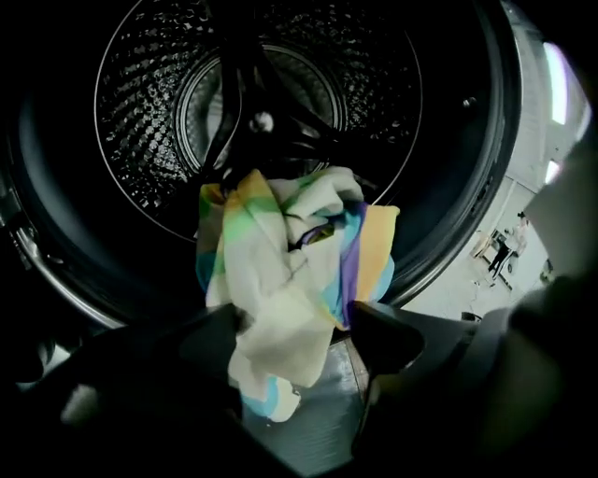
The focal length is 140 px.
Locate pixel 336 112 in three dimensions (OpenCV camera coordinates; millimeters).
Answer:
(128, -398, 352)

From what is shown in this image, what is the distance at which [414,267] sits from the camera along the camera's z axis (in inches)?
4.79

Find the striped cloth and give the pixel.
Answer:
(280, 271)

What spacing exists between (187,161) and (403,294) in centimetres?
59.9

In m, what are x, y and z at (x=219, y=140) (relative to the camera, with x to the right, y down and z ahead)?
(-0.227, -0.286, 0.336)

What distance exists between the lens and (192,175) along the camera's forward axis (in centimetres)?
36.4

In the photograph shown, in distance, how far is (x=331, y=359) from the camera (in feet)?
1.018

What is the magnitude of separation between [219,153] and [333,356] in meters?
0.683

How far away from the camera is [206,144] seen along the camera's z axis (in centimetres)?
33.4

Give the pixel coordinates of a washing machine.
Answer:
[449,141]

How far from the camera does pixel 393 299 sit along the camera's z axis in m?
0.149

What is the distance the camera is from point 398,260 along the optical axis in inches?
4.47

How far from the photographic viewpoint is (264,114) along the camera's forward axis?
34.1 centimetres

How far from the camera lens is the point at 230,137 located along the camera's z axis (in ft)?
1.108
